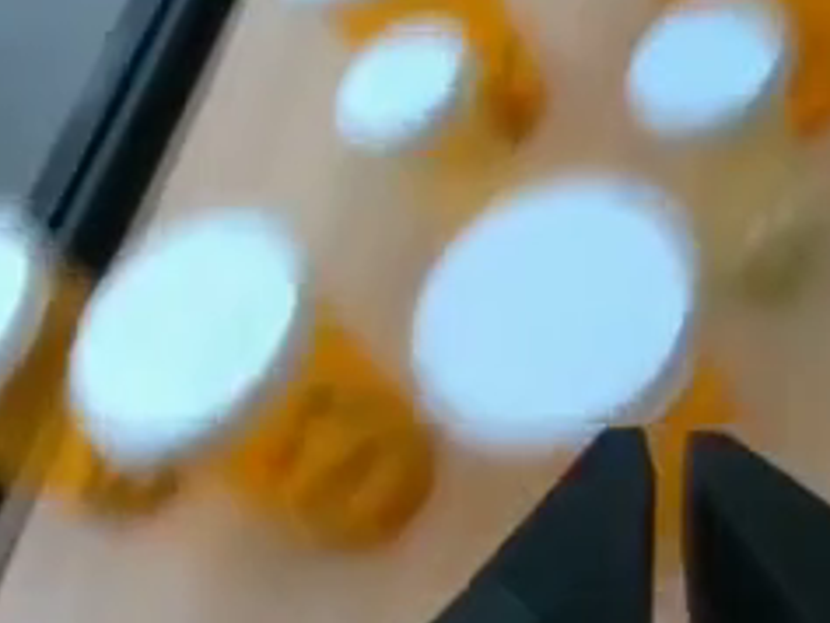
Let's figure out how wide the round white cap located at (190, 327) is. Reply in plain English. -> It measures about 4.7 cm.
